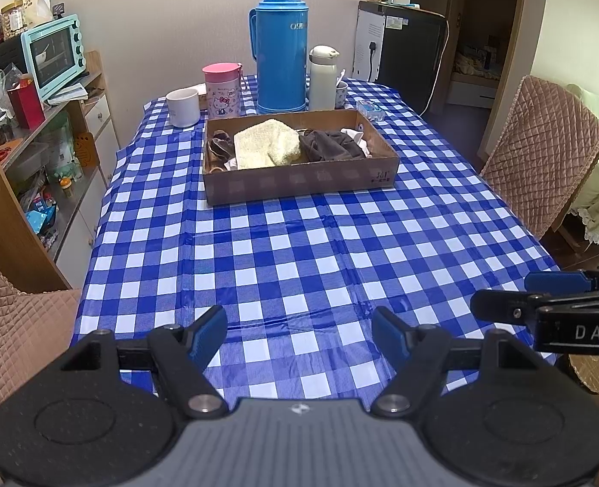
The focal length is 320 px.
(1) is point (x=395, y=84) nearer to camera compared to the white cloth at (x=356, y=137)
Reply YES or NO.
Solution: NO
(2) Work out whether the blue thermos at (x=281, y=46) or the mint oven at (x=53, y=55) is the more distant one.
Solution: the mint oven
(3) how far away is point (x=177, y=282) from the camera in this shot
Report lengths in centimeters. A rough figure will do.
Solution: about 41 centimeters
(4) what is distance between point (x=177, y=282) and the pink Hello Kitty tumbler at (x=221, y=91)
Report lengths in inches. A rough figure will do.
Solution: about 20 inches
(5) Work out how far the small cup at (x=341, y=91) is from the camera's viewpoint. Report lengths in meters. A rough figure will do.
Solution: about 0.78 meters
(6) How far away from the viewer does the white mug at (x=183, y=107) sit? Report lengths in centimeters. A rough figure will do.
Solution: about 68 centimeters
